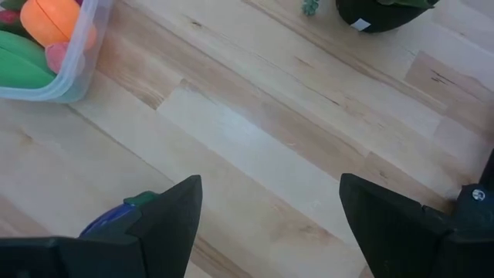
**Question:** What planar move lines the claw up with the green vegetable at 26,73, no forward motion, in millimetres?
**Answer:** 194 millimeters to the left and 36 millimeters up, roughly.

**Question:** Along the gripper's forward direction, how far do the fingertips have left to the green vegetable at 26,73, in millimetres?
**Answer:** The green vegetable at 26,73: 116 millimeters.

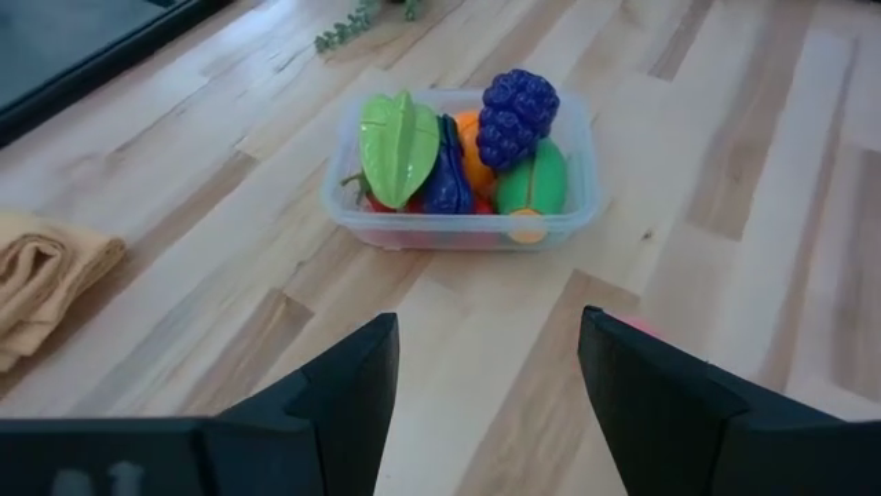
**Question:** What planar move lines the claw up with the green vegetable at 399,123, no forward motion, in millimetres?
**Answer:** 37 millimeters to the left and 37 millimeters up, roughly.

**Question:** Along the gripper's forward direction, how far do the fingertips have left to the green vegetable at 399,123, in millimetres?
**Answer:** The green vegetable at 399,123: 176 millimeters.

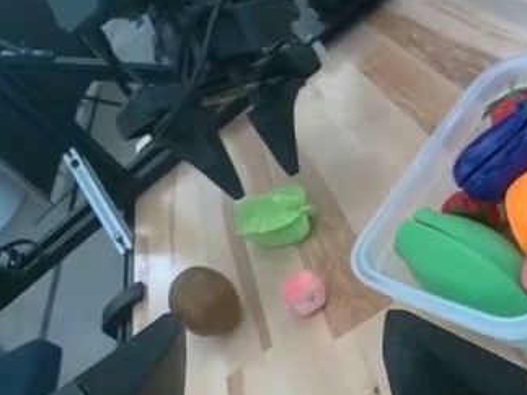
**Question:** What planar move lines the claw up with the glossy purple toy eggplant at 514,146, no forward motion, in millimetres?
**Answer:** 134 millimeters to the right and 6 millimeters up, roughly.

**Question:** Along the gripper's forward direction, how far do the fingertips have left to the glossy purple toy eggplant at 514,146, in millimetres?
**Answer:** The glossy purple toy eggplant at 514,146: 177 millimeters.

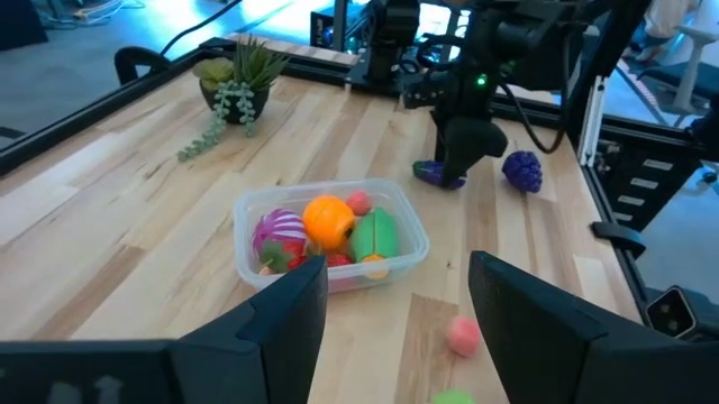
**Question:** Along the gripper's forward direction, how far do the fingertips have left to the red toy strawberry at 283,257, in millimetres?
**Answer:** The red toy strawberry at 283,257: 182 millimeters.

